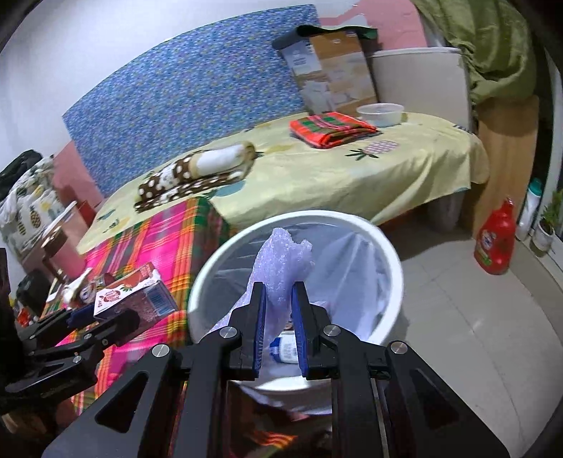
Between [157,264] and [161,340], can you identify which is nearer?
[161,340]

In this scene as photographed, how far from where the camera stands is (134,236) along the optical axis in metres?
0.439

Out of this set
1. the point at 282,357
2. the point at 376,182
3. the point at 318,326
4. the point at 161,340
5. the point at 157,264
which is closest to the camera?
the point at 318,326

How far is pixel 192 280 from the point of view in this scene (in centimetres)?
28.4

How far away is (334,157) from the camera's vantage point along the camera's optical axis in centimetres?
65.2

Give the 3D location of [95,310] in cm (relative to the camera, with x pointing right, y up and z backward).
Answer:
(-15.6, -6.8, -12.7)

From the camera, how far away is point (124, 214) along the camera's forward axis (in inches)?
32.67

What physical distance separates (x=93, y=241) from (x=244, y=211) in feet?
2.522

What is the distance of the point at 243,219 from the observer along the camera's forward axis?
0.558 m

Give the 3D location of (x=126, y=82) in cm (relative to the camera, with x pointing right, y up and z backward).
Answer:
(-99.2, 96.8, -92.8)

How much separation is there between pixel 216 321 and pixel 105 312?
0.144m

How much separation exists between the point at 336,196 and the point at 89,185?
1738 mm

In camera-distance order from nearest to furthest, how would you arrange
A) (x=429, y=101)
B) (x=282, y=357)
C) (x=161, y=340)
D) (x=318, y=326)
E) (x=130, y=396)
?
1. (x=130, y=396)
2. (x=318, y=326)
3. (x=161, y=340)
4. (x=282, y=357)
5. (x=429, y=101)

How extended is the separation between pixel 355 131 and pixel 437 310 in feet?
2.259

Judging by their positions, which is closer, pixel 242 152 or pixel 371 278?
pixel 371 278

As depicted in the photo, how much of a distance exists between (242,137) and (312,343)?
4.186 feet

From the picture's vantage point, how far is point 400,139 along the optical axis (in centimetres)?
65.1

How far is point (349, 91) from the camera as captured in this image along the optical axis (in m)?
0.943

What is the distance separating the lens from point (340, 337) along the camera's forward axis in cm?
7.3

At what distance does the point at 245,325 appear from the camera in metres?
0.086

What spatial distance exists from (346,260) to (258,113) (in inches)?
50.90

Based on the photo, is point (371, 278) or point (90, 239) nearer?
point (371, 278)

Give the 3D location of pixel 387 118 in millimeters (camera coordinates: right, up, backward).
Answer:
(466, 482, -798)
